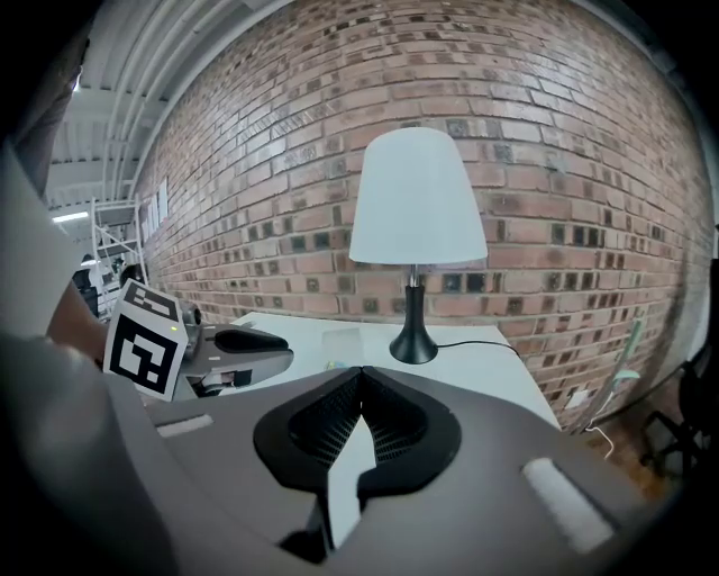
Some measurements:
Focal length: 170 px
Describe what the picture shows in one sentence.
A wide-angle view over a gripper shows a lamp on a white table against a brick wall, with a second gripper-like device carrying a black-and-white marker on the left.
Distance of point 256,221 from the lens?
0.471 meters.
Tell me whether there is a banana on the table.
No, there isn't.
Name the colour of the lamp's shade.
The lampshade is white.
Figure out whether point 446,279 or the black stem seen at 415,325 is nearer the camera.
That's the black stem seen at 415,325.
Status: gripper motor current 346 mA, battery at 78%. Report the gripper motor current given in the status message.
346 mA
